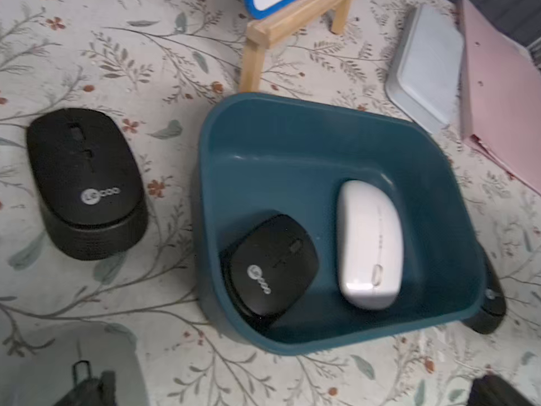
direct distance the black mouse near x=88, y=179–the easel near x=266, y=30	0.152 metres
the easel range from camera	0.270 metres
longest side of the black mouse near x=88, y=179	0.096 metres
